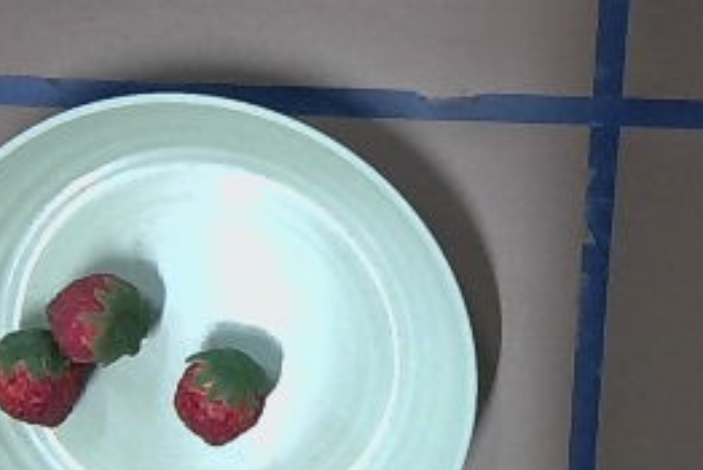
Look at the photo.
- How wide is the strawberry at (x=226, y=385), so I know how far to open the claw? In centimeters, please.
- about 2.9 centimeters
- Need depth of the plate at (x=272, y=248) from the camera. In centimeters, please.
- about 43.0 centimeters
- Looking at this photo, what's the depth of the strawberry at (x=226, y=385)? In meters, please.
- about 0.420 meters
